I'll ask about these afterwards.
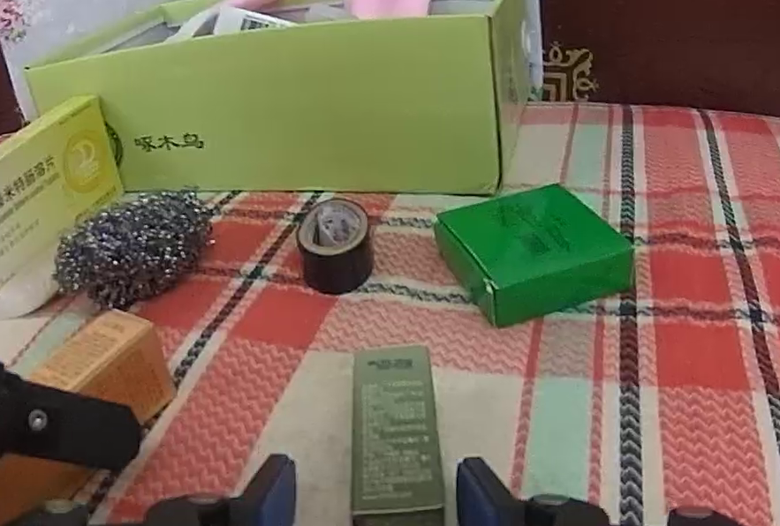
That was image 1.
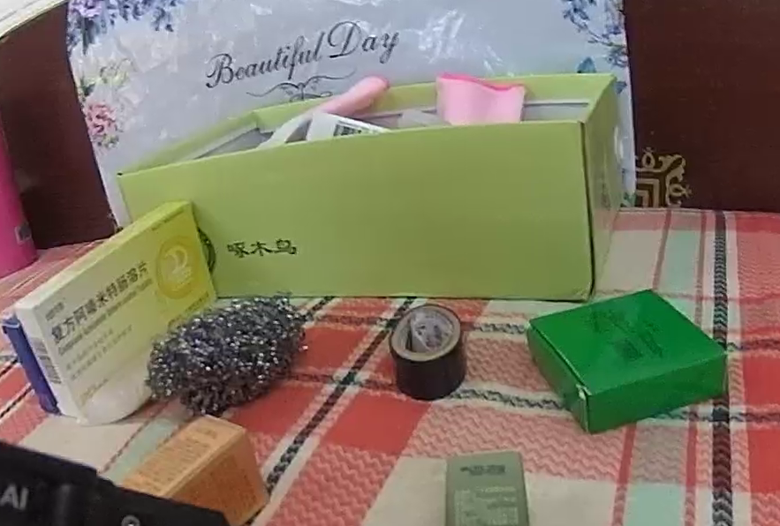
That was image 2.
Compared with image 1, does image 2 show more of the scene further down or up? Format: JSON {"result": "up"}
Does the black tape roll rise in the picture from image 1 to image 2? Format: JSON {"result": "no"}
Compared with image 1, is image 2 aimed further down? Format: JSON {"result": "no"}
